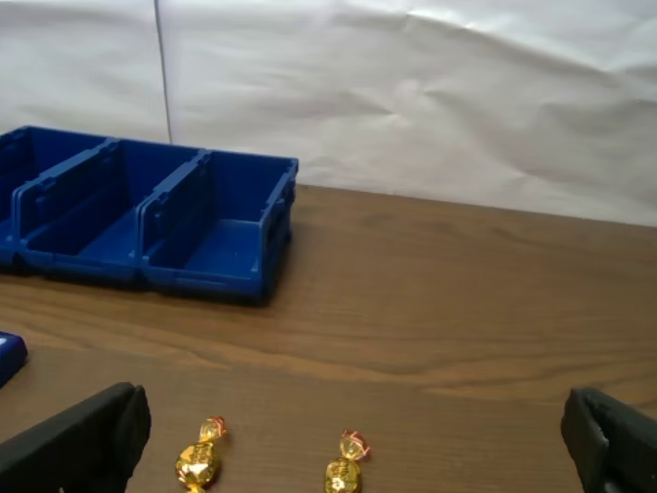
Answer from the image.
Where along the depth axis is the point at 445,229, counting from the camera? 54.3cm
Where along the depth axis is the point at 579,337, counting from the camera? 38.1cm
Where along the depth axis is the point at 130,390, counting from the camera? 9.3cm
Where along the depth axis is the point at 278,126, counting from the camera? 59.2cm
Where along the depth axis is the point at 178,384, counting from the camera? 31.5cm
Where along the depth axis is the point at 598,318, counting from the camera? 40.9cm
